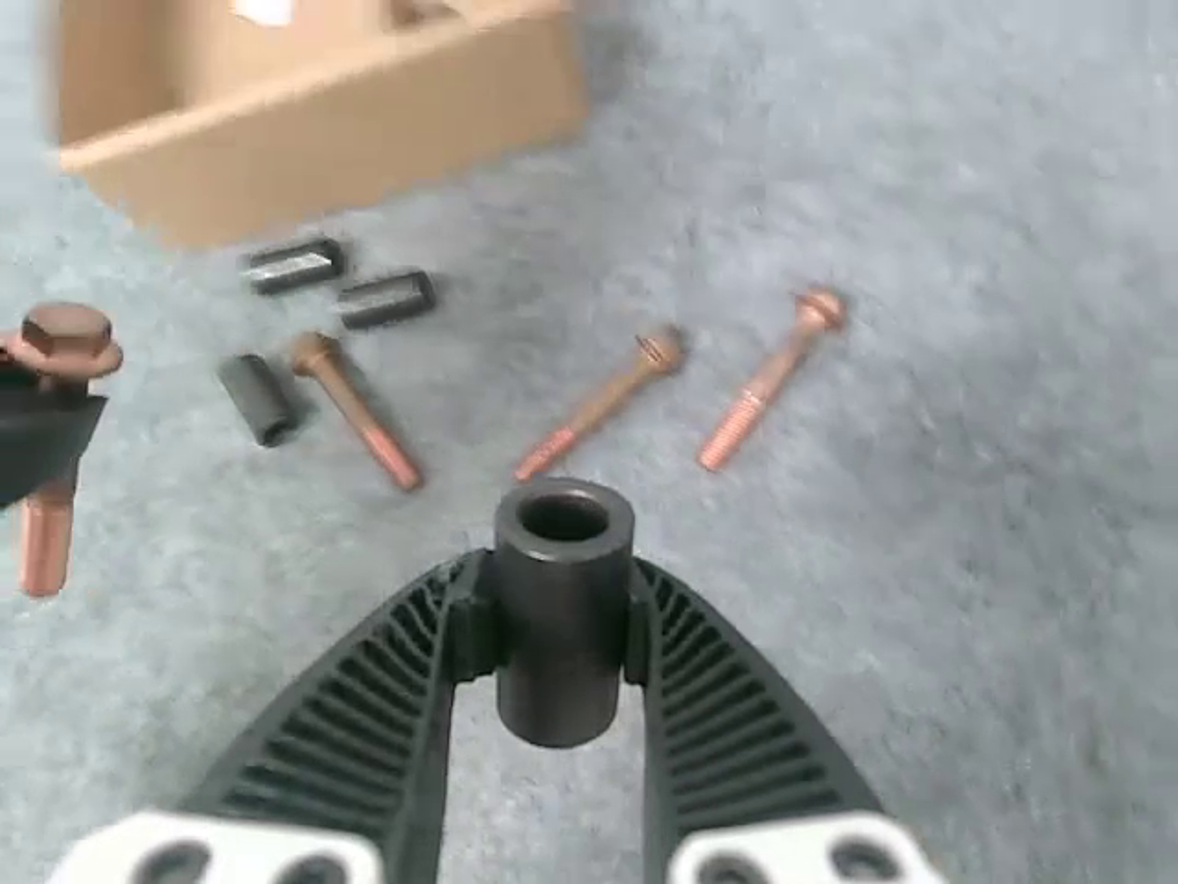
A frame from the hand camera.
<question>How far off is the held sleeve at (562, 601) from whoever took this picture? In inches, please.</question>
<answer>Around 4 inches.</answer>
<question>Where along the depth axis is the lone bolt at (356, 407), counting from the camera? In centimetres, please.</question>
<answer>The depth is 31 centimetres.</answer>
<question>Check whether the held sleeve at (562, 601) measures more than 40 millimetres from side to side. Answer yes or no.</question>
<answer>No.</answer>
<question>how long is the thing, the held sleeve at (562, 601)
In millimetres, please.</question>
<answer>That's around 42 millimetres.</answer>
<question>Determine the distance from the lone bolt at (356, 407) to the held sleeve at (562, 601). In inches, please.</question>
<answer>Best guess: 9 inches.</answer>
